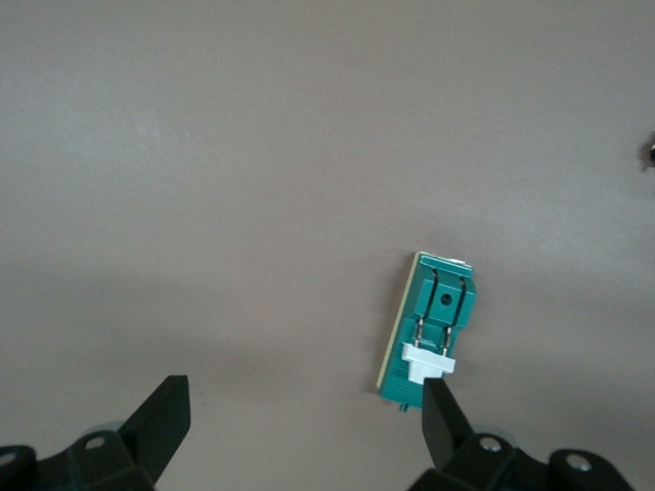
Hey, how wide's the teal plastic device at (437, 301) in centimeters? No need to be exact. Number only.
5
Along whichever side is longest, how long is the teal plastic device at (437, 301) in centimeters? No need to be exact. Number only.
13
